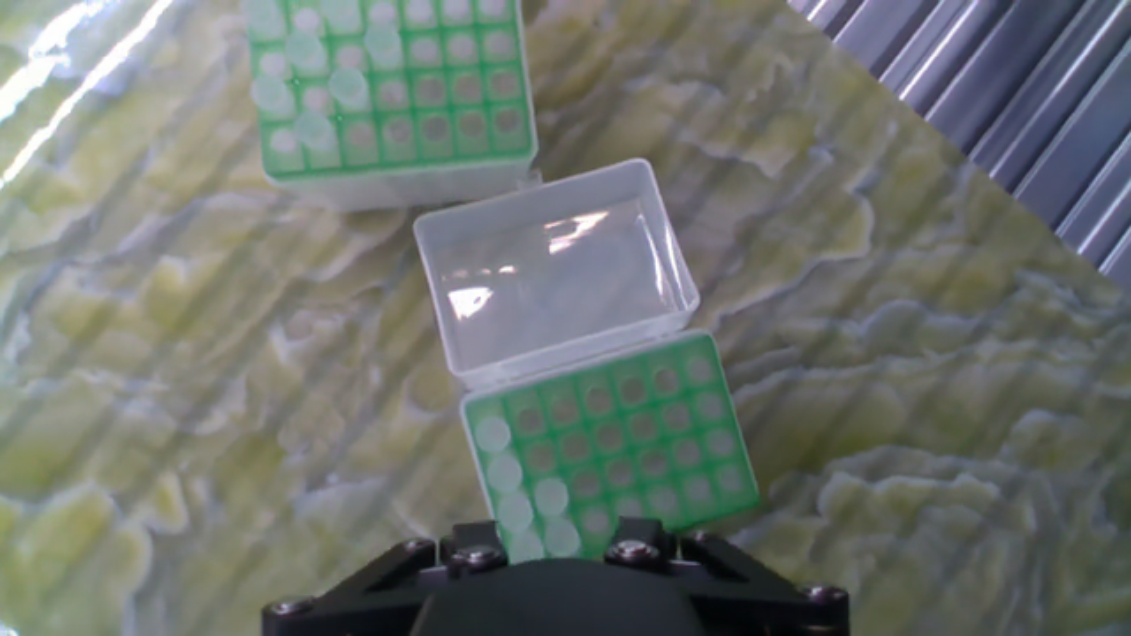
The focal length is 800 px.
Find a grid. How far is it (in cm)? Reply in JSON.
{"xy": [607, 442], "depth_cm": 37.0}
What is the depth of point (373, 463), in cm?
49.3
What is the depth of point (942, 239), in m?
0.523
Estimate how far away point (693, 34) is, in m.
0.511
